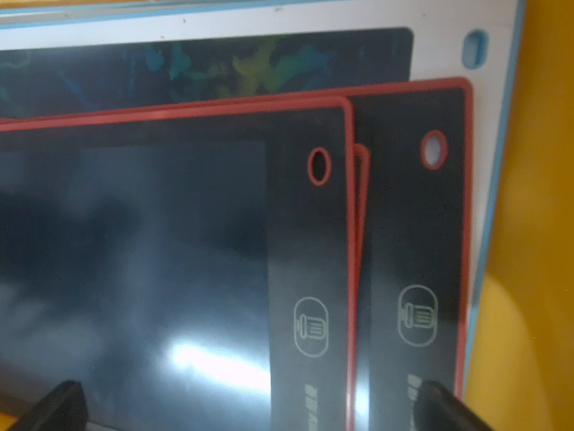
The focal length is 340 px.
Query: To move the top red writing tablet near column 124, row 279 farther from the middle of the picture, which way would it have to go, left or right?
A: left
B: right
Result: A
Query: For the blue-and-white tablet near column 177, row 57 to come early in a sideways sweep across the picture, which side should the sweep start on, left or right?
A: right
B: left
Result: B
Query: To look directly at the blue-and-white tablet near column 177, row 57, should a person sharing the camera's viewpoint turn right or left?
A: right
B: left
Result: B
Query: To tow the top red writing tablet near column 124, row 279 toward the nearer side edge of the picture, do you pull it right?
A: yes
B: no
Result: B
